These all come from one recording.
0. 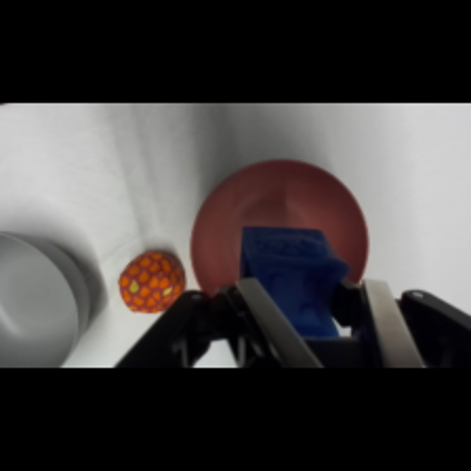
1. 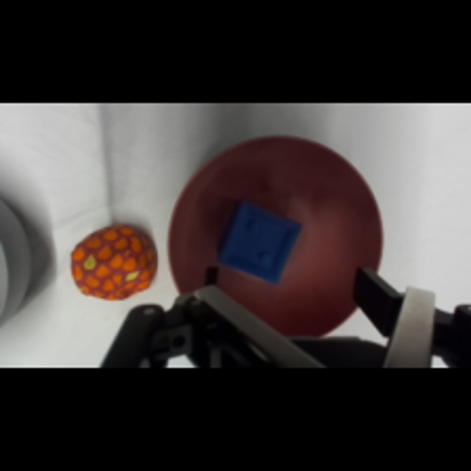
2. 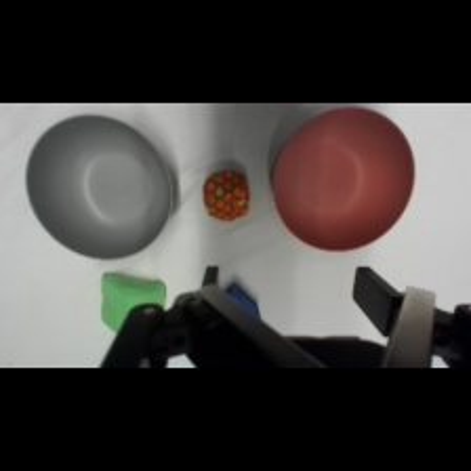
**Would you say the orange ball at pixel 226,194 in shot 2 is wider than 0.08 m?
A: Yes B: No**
B

